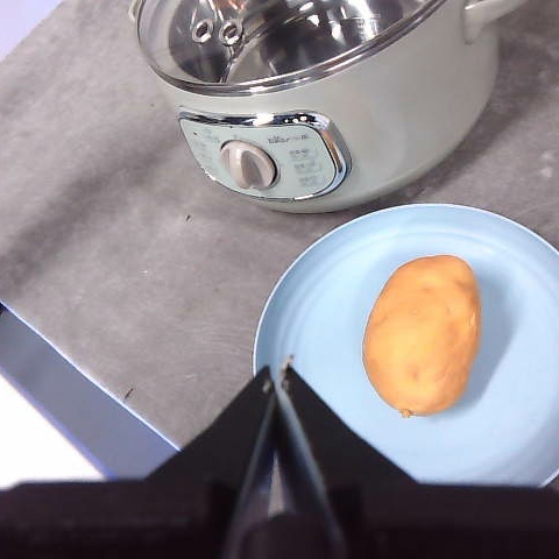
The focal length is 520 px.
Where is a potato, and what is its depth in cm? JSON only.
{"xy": [423, 331], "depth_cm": 27.6}
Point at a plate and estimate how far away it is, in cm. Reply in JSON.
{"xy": [546, 384], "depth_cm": 29.4}
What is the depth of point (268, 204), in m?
0.398
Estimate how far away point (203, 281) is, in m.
0.422
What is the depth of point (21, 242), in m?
0.524
